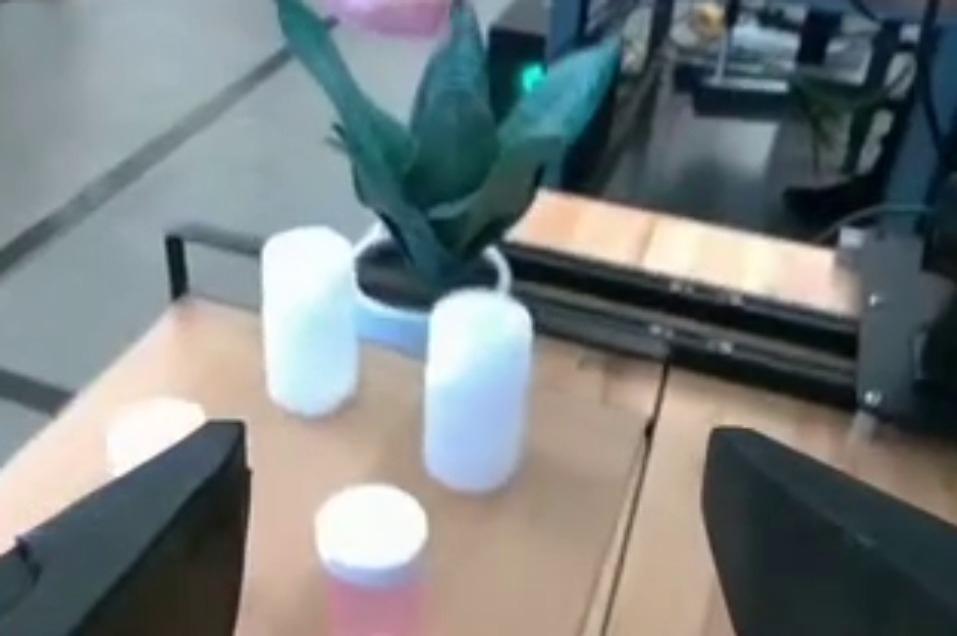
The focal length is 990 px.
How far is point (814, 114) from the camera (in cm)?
241.0
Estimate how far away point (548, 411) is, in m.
0.357
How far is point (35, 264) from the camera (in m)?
2.170
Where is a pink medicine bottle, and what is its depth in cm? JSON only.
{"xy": [371, 524], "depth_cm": 23.6}
